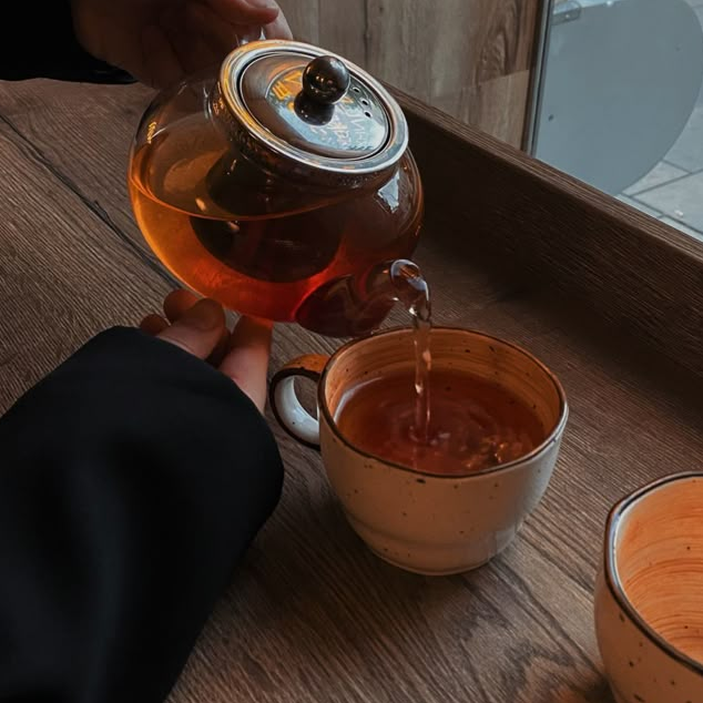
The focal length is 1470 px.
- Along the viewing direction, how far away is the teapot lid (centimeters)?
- 60.5 cm.
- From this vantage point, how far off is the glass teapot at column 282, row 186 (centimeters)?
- 60.5 cm.
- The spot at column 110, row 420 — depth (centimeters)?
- 57.5 cm.
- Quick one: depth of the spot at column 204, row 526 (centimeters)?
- 56.9 cm.
